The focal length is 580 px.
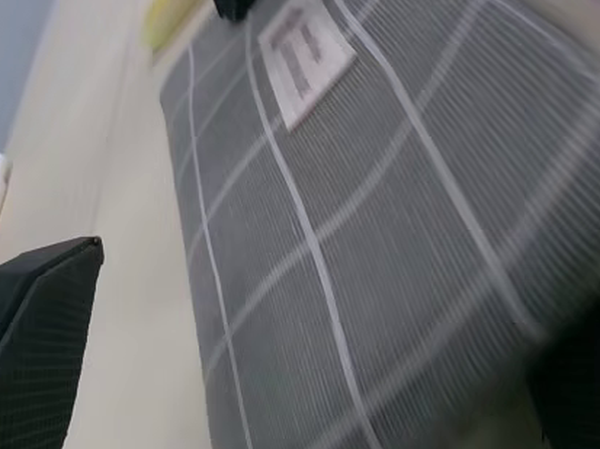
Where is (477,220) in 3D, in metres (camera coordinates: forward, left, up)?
(0.078, -0.023, 0.001)

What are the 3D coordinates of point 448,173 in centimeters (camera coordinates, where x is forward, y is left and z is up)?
(8.7, -2.2, 0.8)

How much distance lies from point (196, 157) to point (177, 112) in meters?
0.04

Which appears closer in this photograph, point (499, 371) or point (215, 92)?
point (499, 371)

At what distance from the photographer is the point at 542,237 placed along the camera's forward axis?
7.1 centimetres

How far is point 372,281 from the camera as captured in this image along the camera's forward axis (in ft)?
0.31

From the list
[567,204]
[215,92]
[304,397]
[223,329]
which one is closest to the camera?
[567,204]

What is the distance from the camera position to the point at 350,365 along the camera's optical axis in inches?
3.59

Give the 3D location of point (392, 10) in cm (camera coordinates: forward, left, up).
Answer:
(12.0, -1.9, 4.5)

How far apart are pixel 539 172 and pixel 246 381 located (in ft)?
0.24

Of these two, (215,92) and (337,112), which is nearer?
(337,112)

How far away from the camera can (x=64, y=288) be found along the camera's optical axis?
0.08 meters

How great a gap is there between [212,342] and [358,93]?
2.67 inches

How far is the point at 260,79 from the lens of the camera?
0.555 feet

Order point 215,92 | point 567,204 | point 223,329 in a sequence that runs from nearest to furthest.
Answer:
point 567,204
point 223,329
point 215,92

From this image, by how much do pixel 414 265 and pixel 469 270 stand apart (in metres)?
0.01

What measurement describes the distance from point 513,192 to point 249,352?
2.68 inches

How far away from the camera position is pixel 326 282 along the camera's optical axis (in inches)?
4.19

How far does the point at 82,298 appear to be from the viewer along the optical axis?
0.294ft

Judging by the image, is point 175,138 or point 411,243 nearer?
point 411,243

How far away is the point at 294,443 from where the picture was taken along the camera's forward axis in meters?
0.10

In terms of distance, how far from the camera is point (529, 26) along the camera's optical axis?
8.4 cm

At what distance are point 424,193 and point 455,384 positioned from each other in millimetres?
29
